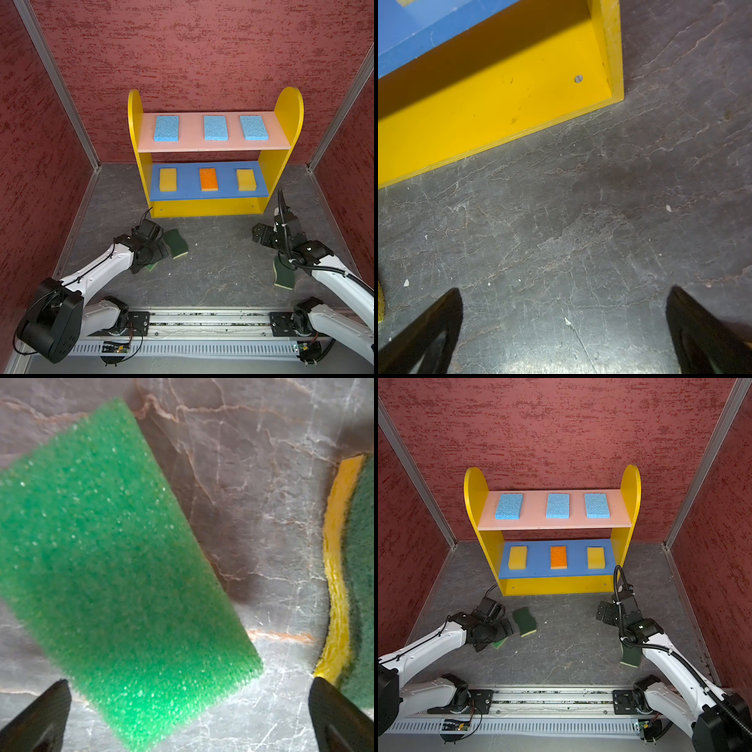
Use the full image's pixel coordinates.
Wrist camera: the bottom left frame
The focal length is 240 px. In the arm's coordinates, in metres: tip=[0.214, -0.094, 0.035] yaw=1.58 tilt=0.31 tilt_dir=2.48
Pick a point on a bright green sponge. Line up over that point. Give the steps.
Bright green sponge: at (93, 571)
Where the gripper would land: (188, 685)
Gap right in the image: about -0.033 m
Gap up in the image: about 0.046 m
Image right, in the arm's axes = (cos(yaw), sin(yaw)) = (cos(1.58), sin(1.58)) = (-0.009, 1.000)
Image up, in the arm's axes = (-sin(yaw), cos(yaw)) = (-1.000, -0.009)
Move = gap right * image right + gap up * image up = -0.033 * (-0.009, 1.000) + 0.046 * (-1.000, -0.009) = (-0.046, -0.033) m
New position = tip + move = (0.214, -0.094) + (-0.046, -0.033) = (0.168, -0.127) m
Distance to move = sqrt((-0.046)^2 + (-0.033)^2) = 0.057 m
Lined up to begin with (within 0.02 m)? 0.057 >= 0.02, so no
